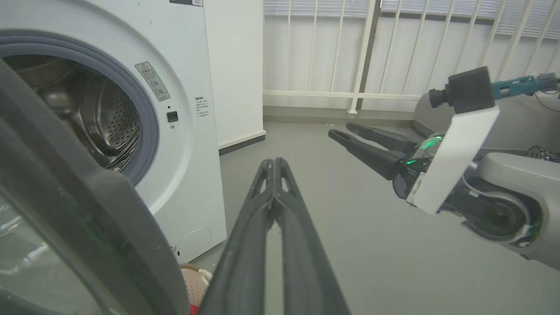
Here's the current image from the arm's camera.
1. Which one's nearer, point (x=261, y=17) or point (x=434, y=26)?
point (x=261, y=17)
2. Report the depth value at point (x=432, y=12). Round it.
1.5 m
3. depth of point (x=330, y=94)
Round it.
1.9 m
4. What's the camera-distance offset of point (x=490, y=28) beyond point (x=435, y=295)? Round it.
0.8 m
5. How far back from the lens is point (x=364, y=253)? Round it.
0.7 m
